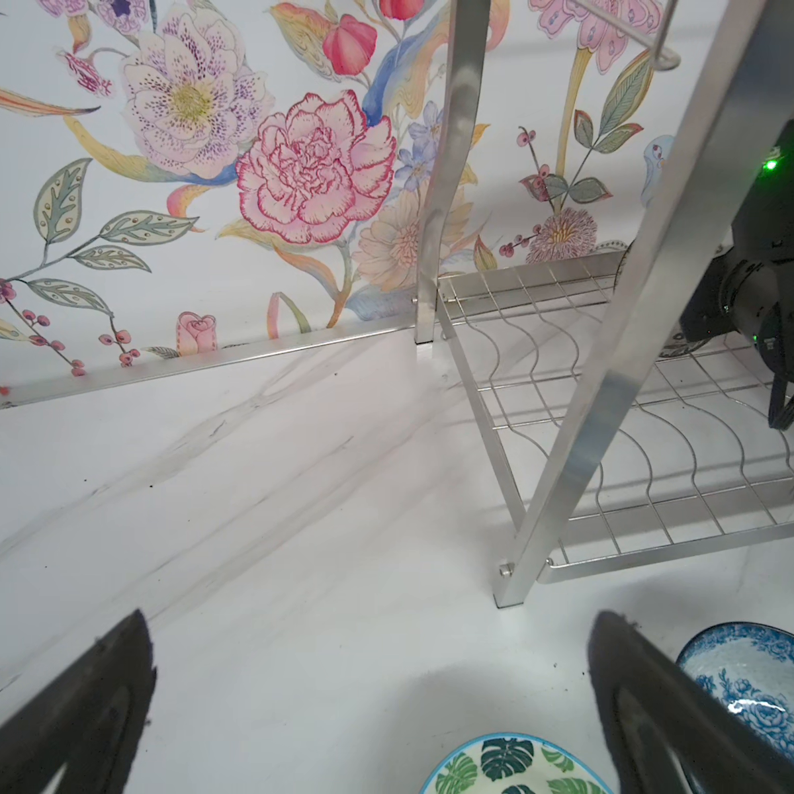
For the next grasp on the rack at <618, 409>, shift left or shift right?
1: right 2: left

1

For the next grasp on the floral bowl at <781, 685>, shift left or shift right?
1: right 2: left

1

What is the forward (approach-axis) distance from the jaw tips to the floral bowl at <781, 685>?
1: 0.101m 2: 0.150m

1

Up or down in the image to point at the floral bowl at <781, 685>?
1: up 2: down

2

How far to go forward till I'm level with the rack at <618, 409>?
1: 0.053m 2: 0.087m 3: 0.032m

2

